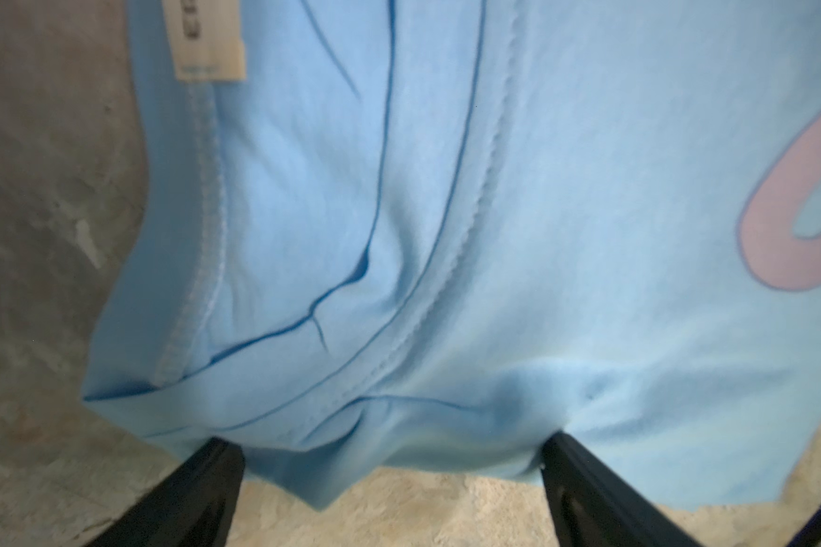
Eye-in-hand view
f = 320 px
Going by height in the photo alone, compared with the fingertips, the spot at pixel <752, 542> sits lower.
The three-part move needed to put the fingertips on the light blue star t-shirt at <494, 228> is 2 cm right, 6 cm up and 0 cm forward.
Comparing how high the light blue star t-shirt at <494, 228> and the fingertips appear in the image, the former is higher.
